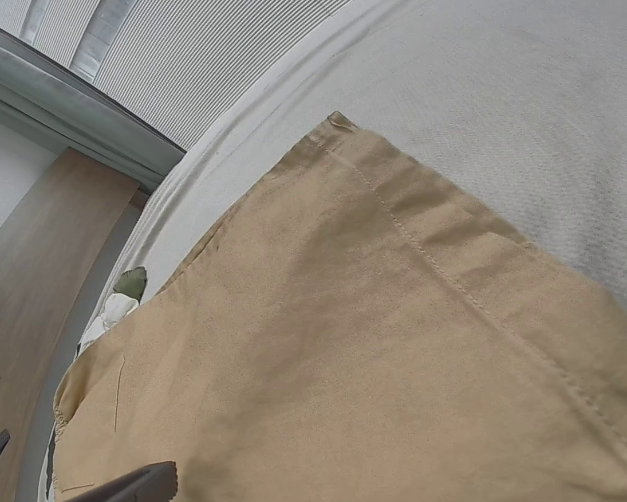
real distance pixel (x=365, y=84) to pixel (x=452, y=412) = 25 cm
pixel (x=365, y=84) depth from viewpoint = 24 cm
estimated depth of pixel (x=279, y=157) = 28 cm
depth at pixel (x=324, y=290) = 12 cm
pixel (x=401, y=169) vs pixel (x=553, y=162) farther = pixel (x=401, y=169)
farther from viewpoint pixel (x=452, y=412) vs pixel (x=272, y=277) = pixel (x=272, y=277)
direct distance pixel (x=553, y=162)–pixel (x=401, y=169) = 6 cm
